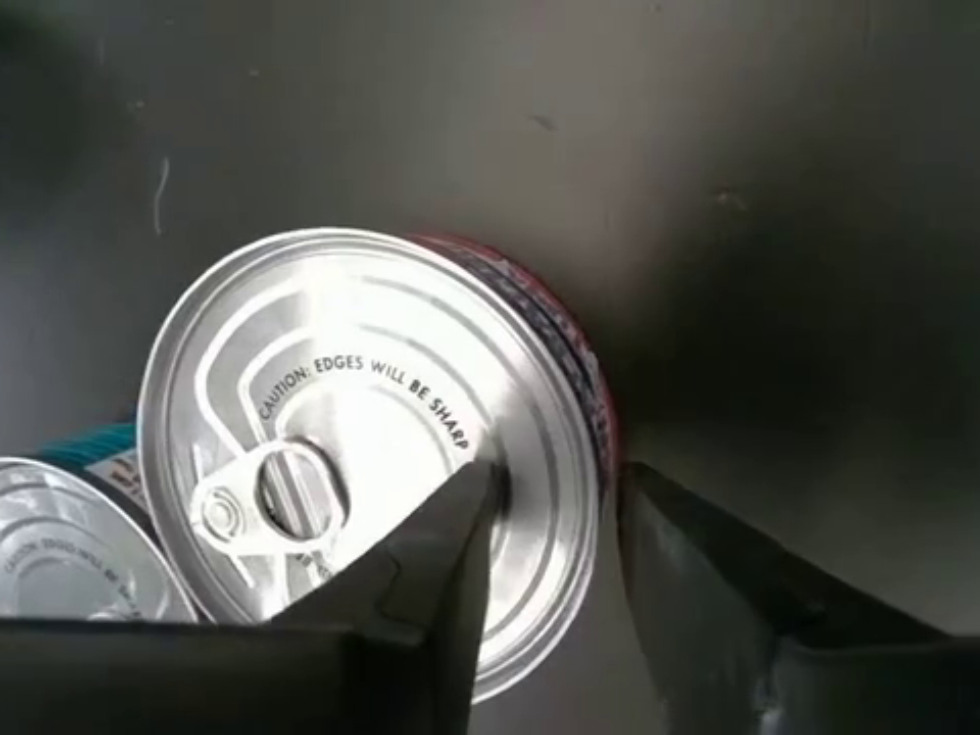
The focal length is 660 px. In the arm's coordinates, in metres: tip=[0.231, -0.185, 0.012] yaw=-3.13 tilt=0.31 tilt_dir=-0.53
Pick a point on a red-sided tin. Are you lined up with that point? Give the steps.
Red-sided tin: pixel (376, 442)
Going straight down, the gripper lands at: (534, 488)
Gap right in the picture: about -0.024 m
Gap up in the picture: about 0.009 m
Picture right, in the arm's axes = (cos(yaw), sin(yaw)) = (cos(-3.13), sin(-3.13)) = (-1.000, -0.012)
Picture up, in the arm's axes = (-sin(yaw), cos(yaw)) = (0.012, -1.000)
Move = gap right * picture right + gap up * picture up = -0.024 * (-1.000, -0.012) + 0.009 * (0.012, -1.000) = (0.024, -0.009) m
New position = tip + move = (0.231, -0.185) + (0.024, -0.009) = (0.255, -0.194) m
Length of the move = sqrt(0.024^2 + (-0.009)^2) = 0.026 m
Lined up (within 0.02 m)? 0.026 >= 0.02, so no
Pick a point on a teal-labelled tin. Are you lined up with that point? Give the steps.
Teal-labelled tin: pixel (39, 542)
Going straight down, the gripper lands at: (534, 488)
Gap right in the picture: about -0.095 m
Gap up in the picture: about -0.016 m
Picture right, in the arm's axes = (cos(yaw), sin(yaw)) = (cos(-3.13), sin(-3.13)) = (-1.000, -0.012)
Picture up, in the arm's axes = (-sin(yaw), cos(yaw)) = (0.012, -1.000)
Move = gap right * picture right + gap up * picture up = -0.095 * (-1.000, -0.012) + (-0.016) * (0.012, -1.000) = (0.095, 0.017) m
New position = tip + move = (0.231, -0.185) + (0.095, 0.017) = (0.326, -0.168) m
Length of the move = sqrt(0.095^2 + 0.017^2) = 0.097 m
Lined up (within 0.02 m)? 0.097 >= 0.02, so no
